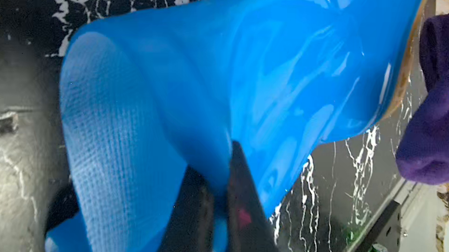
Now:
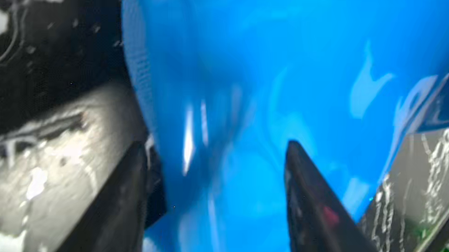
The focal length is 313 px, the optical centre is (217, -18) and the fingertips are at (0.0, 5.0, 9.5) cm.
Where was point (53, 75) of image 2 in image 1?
out of view
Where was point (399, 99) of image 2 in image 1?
[318, 100]
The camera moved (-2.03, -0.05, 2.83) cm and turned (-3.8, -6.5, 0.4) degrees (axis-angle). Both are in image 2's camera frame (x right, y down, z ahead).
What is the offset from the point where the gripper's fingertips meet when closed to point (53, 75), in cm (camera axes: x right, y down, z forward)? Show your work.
Match in image 1: out of view, so can't triangulate
Depth by eye ≈ 10.6 cm
Right of the camera ≈ -5.5 cm
Down from the camera ≈ 3.0 cm
From the fingertips = (right, down, depth) − fingertips = (-5.5, 3.0, 10.6) − (0.0, 5.0, 9.5) = (-5.5, -2.0, 1.1) cm
If I closed now, would that point be between the fingertips? no
